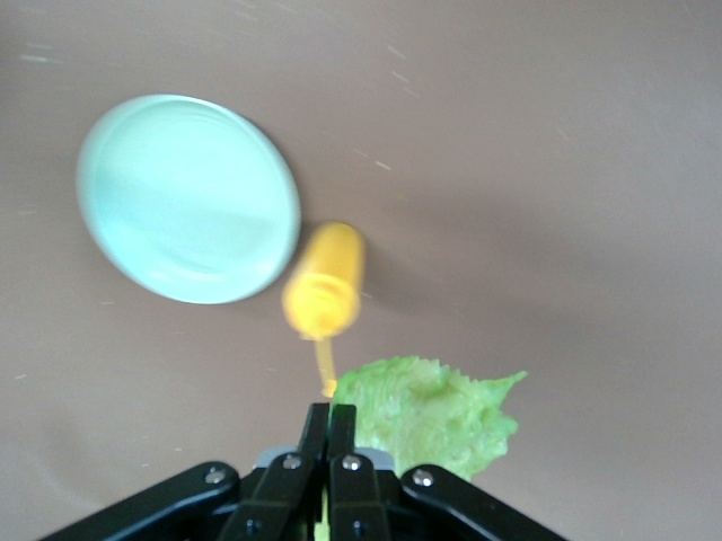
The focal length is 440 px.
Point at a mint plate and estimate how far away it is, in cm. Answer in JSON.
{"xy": [186, 198], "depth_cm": 42.2}
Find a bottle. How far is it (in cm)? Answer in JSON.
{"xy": [327, 283], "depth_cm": 30.4}
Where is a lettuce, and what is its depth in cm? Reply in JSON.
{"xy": [434, 411], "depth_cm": 16.9}
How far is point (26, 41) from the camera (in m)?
0.378
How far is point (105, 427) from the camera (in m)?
0.556
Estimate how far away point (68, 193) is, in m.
0.432
